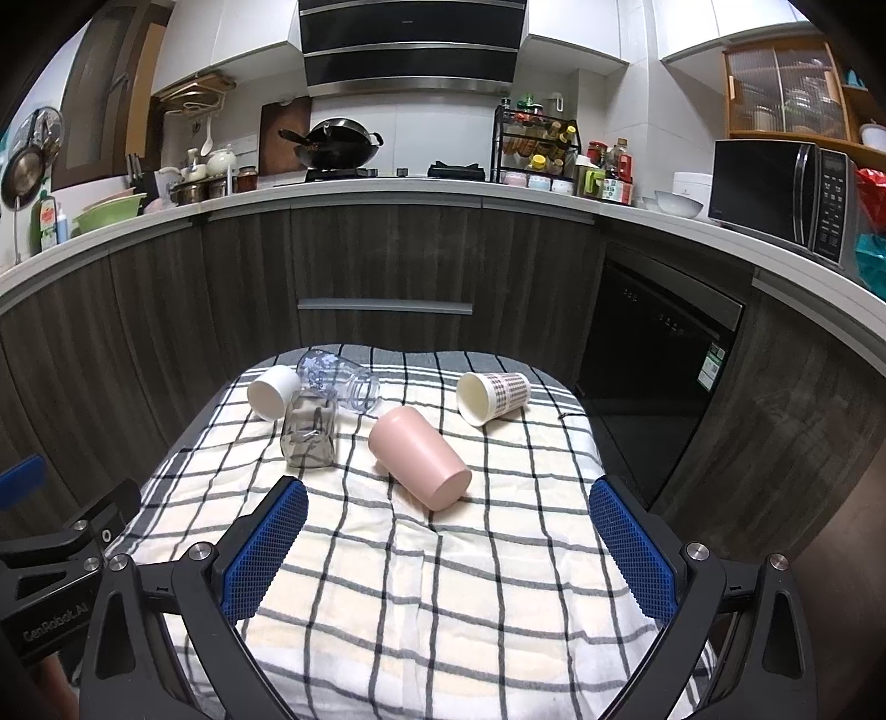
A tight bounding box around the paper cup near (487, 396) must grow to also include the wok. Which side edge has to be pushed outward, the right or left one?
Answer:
left
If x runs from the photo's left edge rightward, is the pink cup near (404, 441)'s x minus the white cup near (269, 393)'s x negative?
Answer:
no
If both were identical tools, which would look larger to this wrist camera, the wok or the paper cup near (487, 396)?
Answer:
the paper cup
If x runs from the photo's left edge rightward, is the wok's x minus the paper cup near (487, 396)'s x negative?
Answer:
yes
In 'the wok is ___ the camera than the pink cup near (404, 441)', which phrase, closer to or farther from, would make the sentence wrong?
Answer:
closer to
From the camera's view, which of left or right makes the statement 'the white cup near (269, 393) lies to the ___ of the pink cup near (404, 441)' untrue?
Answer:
right
